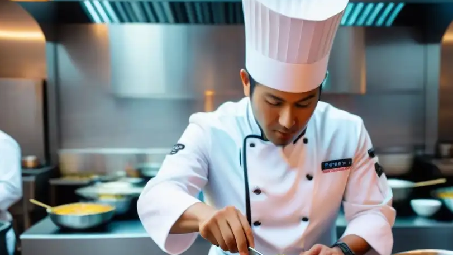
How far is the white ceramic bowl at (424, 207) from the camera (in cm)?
397.3
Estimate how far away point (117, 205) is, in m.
4.035
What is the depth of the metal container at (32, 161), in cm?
450.8
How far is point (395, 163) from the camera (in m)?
4.801
